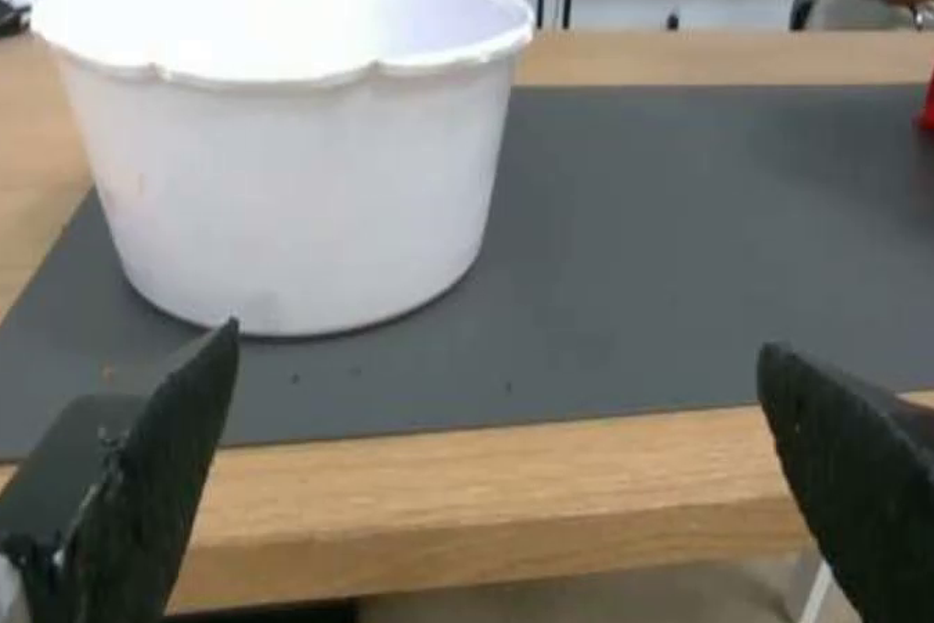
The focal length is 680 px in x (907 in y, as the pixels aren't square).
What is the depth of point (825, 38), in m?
0.821
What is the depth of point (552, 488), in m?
0.242
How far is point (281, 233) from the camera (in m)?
0.270
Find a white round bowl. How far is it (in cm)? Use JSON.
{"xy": [289, 121], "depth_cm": 24.6}
